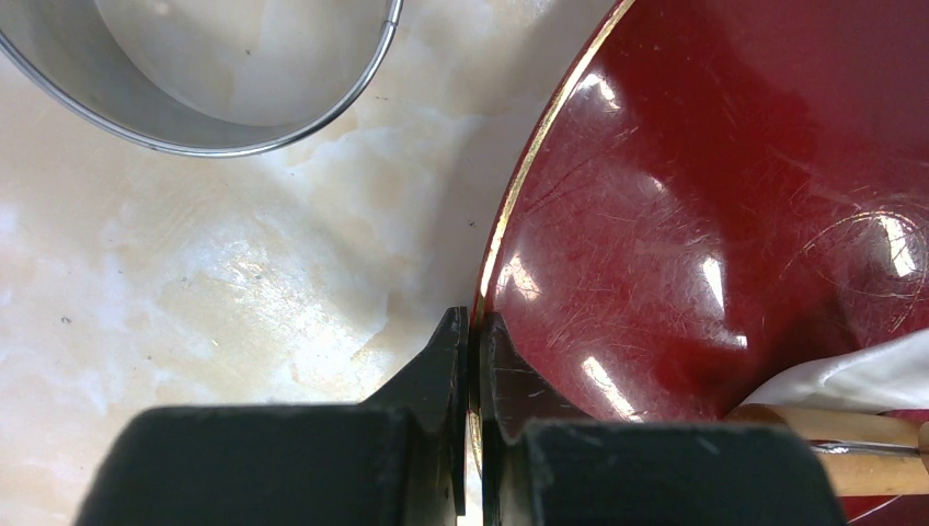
gripper has to go left to reach the rolling pin near [869, 448]?
a. Yes
b. No
Answer: b.
How far to the left or right of where the gripper is pointing is the red plate near [708, 247]?
a. right: 3 in
b. left: 3 in
Answer: a.
How much distance separates the camera from the red plate near [708, 247]?
a. 6 in
b. 9 in
c. 4 in
d. 14 in
Answer: a.
